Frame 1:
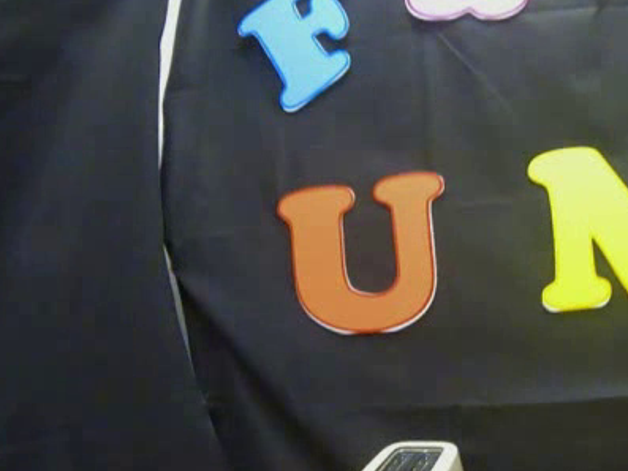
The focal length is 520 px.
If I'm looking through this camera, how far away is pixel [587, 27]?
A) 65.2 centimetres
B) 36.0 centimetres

A

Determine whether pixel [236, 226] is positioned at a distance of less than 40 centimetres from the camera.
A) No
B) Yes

A

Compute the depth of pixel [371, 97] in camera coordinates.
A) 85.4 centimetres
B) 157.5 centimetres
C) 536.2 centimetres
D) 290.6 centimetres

A

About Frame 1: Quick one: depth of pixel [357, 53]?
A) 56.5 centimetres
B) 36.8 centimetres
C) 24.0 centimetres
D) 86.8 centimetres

D

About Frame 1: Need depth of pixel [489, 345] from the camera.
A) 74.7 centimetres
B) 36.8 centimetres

A

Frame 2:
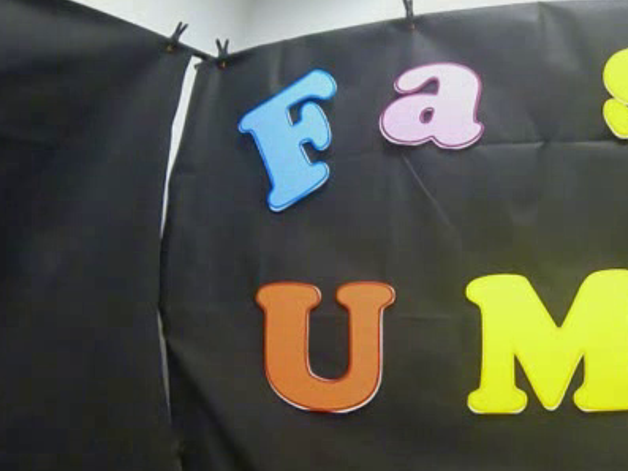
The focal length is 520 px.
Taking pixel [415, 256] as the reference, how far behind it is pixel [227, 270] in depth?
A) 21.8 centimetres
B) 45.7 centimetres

A

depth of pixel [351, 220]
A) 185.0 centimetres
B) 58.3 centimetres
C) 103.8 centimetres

C

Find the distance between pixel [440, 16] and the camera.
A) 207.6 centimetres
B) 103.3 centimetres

B

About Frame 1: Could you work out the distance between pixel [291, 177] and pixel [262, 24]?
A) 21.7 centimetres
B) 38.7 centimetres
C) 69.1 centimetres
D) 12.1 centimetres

B

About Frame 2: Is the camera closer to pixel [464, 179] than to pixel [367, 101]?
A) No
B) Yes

B

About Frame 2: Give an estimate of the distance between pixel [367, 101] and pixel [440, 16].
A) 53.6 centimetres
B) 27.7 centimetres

B

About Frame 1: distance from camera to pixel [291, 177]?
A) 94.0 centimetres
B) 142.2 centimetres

A

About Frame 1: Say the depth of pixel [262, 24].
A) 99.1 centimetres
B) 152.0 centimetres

A

